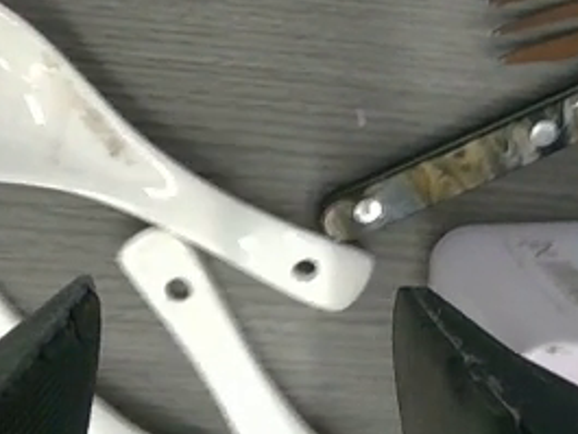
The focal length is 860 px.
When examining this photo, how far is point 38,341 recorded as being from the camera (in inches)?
4.52

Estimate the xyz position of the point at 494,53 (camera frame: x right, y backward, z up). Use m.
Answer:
(0.050, -0.208, 0.040)

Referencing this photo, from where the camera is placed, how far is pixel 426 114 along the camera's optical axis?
0.212m

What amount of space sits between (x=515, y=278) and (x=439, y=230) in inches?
1.52

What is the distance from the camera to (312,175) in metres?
0.215

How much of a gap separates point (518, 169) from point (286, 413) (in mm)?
87

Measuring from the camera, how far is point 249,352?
0.741 ft

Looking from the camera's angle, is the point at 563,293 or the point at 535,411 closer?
the point at 535,411

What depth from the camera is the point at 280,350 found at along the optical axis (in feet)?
0.748

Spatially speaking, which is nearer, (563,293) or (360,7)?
(563,293)

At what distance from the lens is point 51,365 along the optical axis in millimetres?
110

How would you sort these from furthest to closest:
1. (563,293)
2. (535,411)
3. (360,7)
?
(360,7)
(563,293)
(535,411)

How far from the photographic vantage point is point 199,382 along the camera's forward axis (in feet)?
0.752

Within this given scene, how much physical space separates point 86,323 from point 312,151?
0.307 feet

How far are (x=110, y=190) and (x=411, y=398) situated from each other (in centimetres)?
10.5

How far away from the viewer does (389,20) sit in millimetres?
204

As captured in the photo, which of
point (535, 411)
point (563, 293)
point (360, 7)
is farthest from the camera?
point (360, 7)

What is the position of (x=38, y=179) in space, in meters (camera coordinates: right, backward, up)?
(-0.060, -0.202, 0.009)

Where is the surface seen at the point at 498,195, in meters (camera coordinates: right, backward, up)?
(0.053, -0.219, 0.006)

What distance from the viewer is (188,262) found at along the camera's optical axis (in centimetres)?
21.5

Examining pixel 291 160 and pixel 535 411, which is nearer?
pixel 535 411

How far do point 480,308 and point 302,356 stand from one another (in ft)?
0.207
